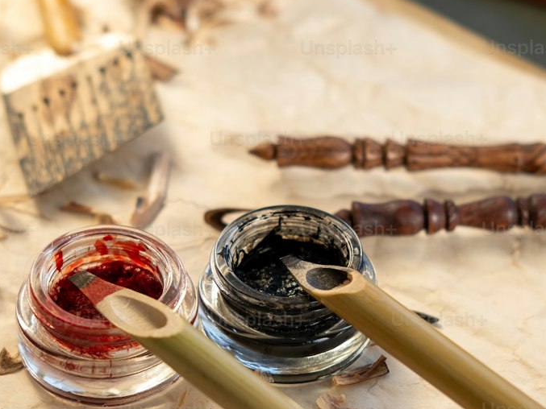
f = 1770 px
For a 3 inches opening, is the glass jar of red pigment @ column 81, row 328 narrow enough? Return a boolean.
true
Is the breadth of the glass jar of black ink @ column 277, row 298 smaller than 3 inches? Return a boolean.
true
